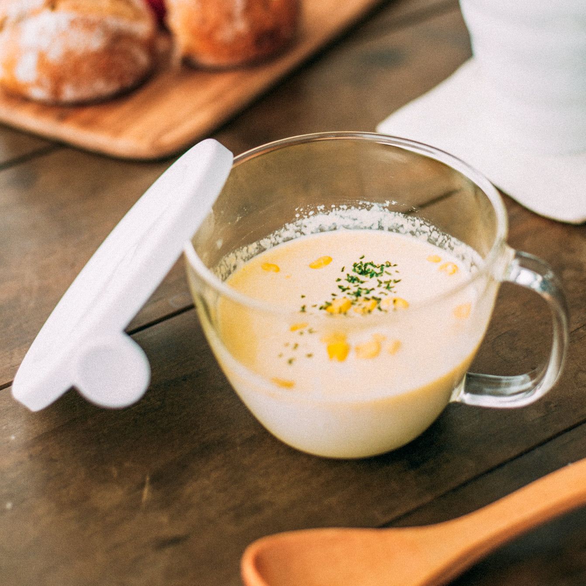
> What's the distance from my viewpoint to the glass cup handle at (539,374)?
34.1 cm
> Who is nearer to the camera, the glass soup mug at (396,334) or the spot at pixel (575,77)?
the glass soup mug at (396,334)
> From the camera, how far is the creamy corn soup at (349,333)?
31.4 cm
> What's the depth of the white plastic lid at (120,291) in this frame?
32.0 cm
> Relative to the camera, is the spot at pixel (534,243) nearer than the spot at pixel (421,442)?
nope
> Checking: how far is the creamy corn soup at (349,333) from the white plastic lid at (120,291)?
7.5 cm
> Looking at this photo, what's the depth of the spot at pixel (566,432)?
35.7 cm
